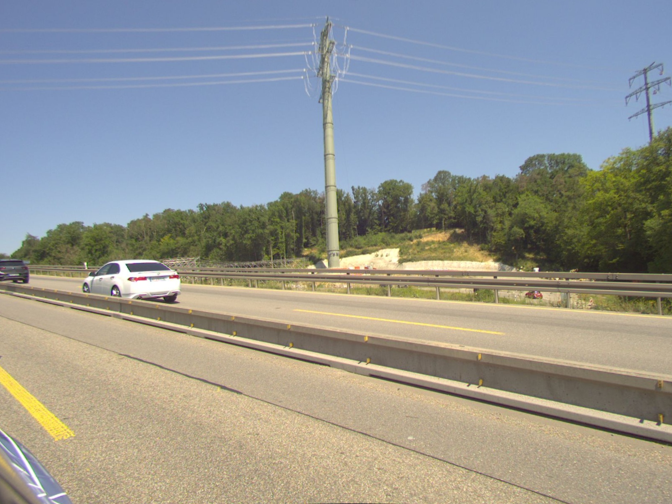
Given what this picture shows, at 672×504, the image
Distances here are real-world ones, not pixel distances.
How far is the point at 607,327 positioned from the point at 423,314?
3.83 metres

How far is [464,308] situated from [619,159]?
82.4 m

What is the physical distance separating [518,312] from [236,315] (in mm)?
7001

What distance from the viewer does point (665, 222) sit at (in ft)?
165

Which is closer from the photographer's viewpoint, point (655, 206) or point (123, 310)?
point (123, 310)

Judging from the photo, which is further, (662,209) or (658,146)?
(658,146)

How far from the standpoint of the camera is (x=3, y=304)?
1528cm

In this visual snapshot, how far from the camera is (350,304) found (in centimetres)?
1267

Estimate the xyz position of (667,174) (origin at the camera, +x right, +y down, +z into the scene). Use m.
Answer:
(52.32, -11.78, 63.58)

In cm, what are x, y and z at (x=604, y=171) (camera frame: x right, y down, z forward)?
(5021, -1462, 7585)

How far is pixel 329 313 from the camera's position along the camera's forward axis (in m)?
10.9

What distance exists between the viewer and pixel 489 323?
8.64m

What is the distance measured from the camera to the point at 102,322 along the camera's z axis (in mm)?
10201

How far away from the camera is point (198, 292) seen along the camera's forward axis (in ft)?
42.4

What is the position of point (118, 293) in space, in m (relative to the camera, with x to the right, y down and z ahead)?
(-6.62, 1.22, 13.12)

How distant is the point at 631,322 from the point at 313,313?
701cm

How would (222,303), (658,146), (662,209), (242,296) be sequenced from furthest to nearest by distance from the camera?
(658,146) → (662,209) → (242,296) → (222,303)

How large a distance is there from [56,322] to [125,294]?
2.32 metres

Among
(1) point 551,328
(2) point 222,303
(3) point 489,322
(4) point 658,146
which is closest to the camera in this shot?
(1) point 551,328

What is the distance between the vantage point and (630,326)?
7.74 m

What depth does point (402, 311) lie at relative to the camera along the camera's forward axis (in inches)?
418

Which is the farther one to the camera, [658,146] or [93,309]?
[658,146]

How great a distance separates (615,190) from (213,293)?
7916cm
